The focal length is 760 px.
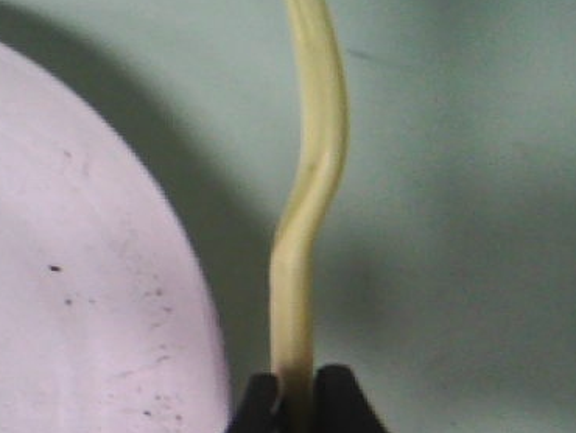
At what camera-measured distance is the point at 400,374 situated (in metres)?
0.195

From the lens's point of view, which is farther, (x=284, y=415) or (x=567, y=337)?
(x=567, y=337)

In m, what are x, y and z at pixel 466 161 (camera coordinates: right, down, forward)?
(0.046, -0.014, 0.196)

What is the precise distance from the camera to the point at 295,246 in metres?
0.133

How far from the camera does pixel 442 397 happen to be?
0.195m

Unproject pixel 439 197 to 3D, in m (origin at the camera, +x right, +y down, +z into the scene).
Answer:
(0.039, -0.005, 0.196)

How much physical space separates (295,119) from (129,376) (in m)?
0.077

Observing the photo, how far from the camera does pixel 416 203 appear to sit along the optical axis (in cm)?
19.6

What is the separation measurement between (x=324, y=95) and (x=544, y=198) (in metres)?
0.063

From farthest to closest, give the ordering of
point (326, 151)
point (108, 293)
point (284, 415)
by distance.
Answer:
point (108, 293), point (326, 151), point (284, 415)

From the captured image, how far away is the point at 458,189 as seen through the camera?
0.641 feet

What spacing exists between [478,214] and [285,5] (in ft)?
0.238

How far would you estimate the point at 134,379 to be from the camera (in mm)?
193

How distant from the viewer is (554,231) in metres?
0.195

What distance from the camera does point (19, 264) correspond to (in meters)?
0.195

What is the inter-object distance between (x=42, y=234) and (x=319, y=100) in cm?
7.8

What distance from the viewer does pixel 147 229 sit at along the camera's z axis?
0.182 metres

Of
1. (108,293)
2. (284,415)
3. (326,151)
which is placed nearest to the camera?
(284,415)

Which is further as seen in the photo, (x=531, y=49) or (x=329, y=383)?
(x=531, y=49)

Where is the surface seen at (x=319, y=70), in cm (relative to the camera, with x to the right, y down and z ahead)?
(0.8, -3.6, 18.9)

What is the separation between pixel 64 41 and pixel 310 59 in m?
0.063

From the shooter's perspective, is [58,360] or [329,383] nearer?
[329,383]

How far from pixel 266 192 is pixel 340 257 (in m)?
0.025
